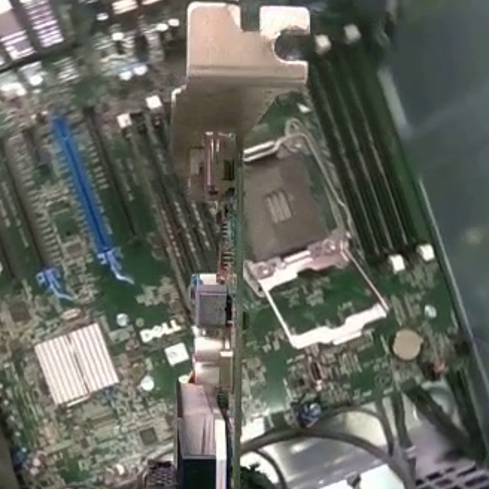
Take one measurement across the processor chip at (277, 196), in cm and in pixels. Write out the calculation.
Physical size ≈ 6.2 cm
Opposite edges: (269, 161), (290, 252)
Size in pixels = sqrt((290 - 269)^2 + (252 - 161)^2) = 93 px
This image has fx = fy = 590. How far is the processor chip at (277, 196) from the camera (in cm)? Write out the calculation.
Depth = focal length * physical size / size in pixels = 590 * 6.2 / 93 = 39.3 cm
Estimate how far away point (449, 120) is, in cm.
32.8
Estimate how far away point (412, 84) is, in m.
0.36
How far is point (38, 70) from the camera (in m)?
0.38
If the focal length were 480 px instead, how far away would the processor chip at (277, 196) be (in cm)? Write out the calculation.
Depth = focal length * physical size / size in pixels = 480 * 6.2 / 93 = 32.0 cm
